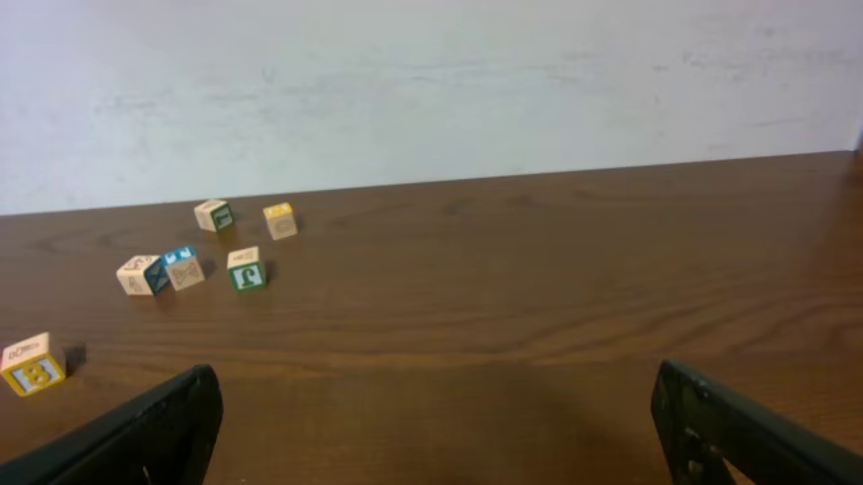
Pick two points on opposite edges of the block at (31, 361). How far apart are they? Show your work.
True size ≈ 4.0 cm
Edges: (22, 341), (43, 388)
Size in the image = √((43 − 22)² + (388 − 341)²) = 51 px
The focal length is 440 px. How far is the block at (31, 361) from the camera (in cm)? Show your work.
Distance from the camera = focal length × true size / size in the image = 440 × 4.0 / 51 = 34.5 cm
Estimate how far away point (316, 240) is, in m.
0.502
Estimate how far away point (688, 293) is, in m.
0.368
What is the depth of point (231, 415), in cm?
30.0
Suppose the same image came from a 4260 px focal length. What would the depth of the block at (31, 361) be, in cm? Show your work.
Distance from the camera = focal length × true size / size in the image = 4260 × 4.0 / 51 = 334.1 cm
